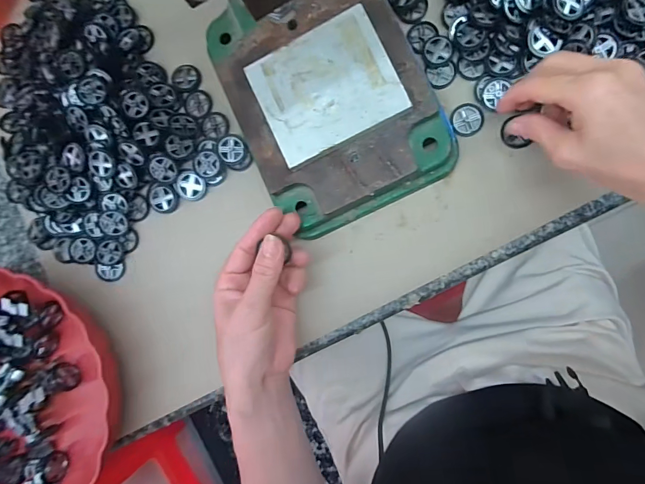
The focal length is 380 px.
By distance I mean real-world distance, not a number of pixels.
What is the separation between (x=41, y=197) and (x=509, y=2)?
0.448 meters

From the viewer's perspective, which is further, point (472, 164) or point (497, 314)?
point (497, 314)

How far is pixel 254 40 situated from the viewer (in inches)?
12.77

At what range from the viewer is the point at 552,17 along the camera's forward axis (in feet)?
0.934

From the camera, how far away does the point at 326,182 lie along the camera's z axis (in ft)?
1.003

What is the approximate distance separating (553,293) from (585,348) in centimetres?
6.9

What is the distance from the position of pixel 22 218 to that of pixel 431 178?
420 mm

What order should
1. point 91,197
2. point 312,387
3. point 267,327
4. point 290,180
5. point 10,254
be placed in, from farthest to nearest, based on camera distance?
point 312,387
point 10,254
point 91,197
point 290,180
point 267,327

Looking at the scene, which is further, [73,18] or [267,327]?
[73,18]

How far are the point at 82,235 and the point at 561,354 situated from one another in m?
0.517

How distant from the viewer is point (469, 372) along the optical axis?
42.2 centimetres

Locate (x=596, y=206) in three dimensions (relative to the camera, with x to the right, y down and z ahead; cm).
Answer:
(22.7, -2.9, 29.5)

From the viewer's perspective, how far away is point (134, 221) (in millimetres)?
385

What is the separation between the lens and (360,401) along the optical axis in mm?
477

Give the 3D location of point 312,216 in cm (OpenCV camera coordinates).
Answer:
(-0.7, -2.1, 32.2)

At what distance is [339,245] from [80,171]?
0.831 ft

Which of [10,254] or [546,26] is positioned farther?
[10,254]

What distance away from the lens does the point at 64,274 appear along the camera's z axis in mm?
399

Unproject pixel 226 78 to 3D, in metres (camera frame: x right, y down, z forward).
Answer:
(-0.080, -0.140, 0.330)

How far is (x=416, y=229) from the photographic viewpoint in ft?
1.069

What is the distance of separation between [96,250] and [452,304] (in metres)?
0.454

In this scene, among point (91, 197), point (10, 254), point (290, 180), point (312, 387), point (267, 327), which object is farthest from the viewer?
point (312, 387)

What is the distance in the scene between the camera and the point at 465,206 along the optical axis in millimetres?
322
